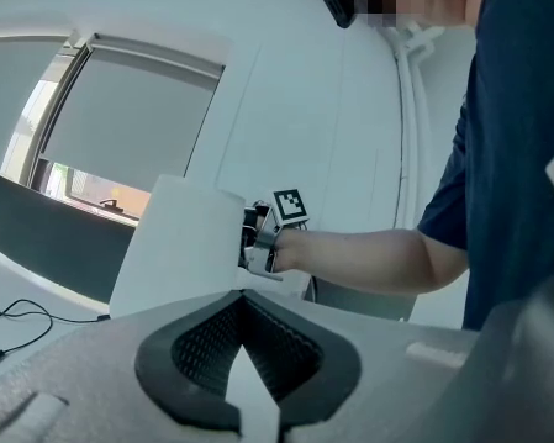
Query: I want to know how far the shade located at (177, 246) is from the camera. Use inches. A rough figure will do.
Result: 7 inches
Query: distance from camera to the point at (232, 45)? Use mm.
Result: 541 millimetres
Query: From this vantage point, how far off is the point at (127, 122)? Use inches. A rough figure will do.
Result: 23 inches
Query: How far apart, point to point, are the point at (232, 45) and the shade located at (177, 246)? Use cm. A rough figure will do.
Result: 82 centimetres
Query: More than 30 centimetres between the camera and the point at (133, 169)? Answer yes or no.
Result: yes
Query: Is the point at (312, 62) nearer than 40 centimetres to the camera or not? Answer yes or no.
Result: no
